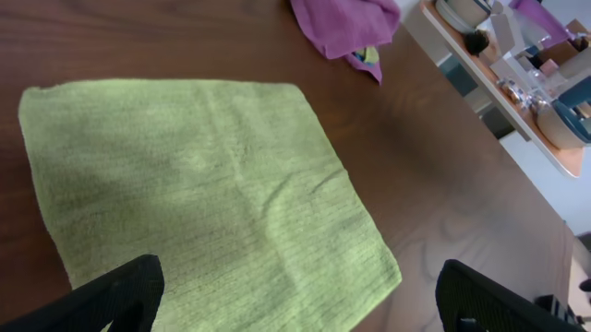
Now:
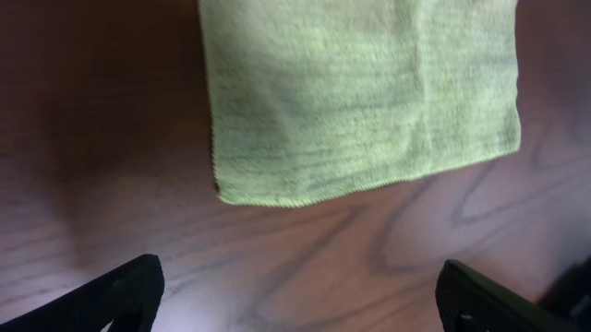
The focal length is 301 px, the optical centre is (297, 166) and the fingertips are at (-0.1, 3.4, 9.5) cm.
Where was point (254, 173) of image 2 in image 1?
out of view
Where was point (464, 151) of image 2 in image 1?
[355, 309]
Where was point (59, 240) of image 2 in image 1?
out of view
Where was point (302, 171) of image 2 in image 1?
out of view
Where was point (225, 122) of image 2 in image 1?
out of view
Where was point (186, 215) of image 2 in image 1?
out of view
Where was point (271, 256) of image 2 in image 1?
out of view
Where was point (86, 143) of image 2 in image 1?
out of view
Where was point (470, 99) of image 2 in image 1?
[340, 264]
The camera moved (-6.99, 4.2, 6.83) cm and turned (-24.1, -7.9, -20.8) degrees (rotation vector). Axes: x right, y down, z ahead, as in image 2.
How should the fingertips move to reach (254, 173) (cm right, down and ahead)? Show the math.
Same point in image 1: out of view, so can't triangulate
Estimated depth ≈ 16.3 cm
Right of the camera = (x − centre x) × depth / focal length = (254 − 297) × 16.3 / 301 = -2.3 cm
Down from the camera = (y − centre y) × depth / focal length = (173 − 166) × 16.3 / 301 = 0.4 cm
From the fingertips = (right, down, depth) − fingertips = (-2.3, 0.4, 16.3) − (-0.1, 3.4, 9.5) = (-2.2, -3.0, 6.8) cm
Between the fingers? no
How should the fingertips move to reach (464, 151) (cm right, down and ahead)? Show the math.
Same point in image 1: (355, 309)
Lens distortion: small
Corrected for the turn = (355, 309) rotated by (24.1, 7.9, 20.8) degrees = (361, 194)
Shift in x = 361 − 464 = -103 px
Pixels from centre = 361 − 297 = 64 px
Depth = (focal length × move right − pixels from centre × move ahead) / shift = (301 × (-6.99) − 64 × 6.83) / (-103) = (-2103.99 − 437.12) / (-103) = -2541.11 / (-103) = 24.7 cm
Right of the camera = (x − centre x) × depth / focal length = (464 − 297) × 24.7 / 301 = 13.7 cm
Down from the camera = (y − centre y) × depth / focal length = (151 − 166) × 24.7 / 301 = -1.2 cm
From the fingertips = (right, down, depth) − fingertips = (13.7, -1.2, 24.7) − (-0.1, 3.4, 9.5) = (13.8, -4.6, 15.2) cm
Between the fingers? no
